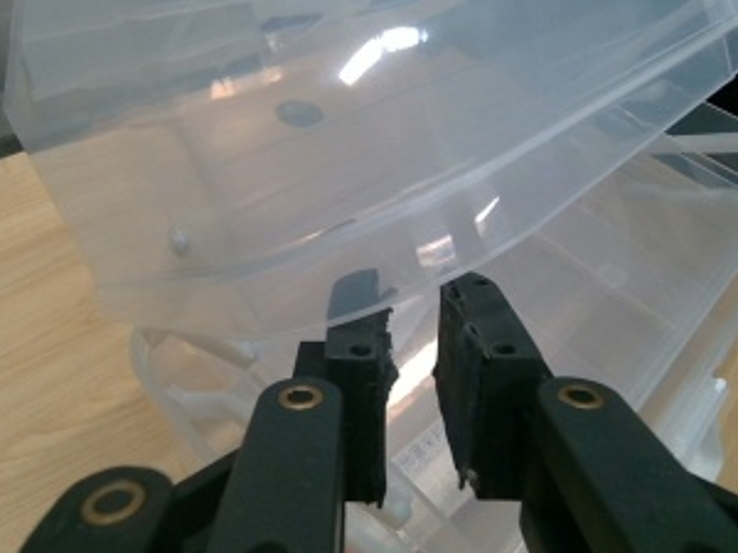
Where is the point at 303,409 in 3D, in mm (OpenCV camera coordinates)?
(-9, 18, 70)

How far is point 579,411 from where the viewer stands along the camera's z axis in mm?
70

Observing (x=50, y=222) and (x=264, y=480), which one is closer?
(x=264, y=480)

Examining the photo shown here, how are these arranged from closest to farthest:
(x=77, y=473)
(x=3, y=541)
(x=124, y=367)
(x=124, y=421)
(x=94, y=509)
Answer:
(x=94, y=509) < (x=3, y=541) < (x=77, y=473) < (x=124, y=421) < (x=124, y=367)

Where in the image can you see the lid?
(325, 146)

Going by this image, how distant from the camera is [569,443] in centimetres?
6.4

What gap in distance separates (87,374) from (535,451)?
0.30 metres

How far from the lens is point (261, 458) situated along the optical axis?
0.06 meters

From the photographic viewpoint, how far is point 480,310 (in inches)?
3.55

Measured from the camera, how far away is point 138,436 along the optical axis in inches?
11.31

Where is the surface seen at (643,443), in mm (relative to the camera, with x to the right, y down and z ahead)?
(32, 20, 63)

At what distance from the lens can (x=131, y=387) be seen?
0.31m

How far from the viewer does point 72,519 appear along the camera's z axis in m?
0.05

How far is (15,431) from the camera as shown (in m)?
0.28

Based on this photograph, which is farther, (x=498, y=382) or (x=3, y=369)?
(x=3, y=369)

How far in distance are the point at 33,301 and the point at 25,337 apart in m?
0.03

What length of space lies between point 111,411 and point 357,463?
26.1cm
